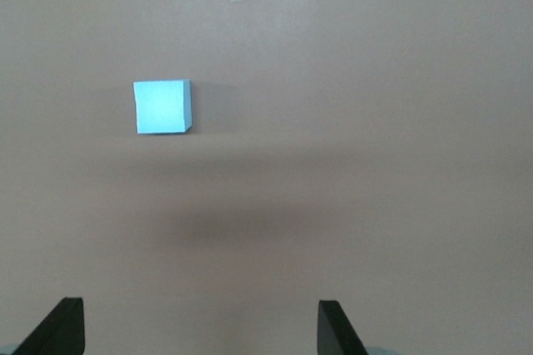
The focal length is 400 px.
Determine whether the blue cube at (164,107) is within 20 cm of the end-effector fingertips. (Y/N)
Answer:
N
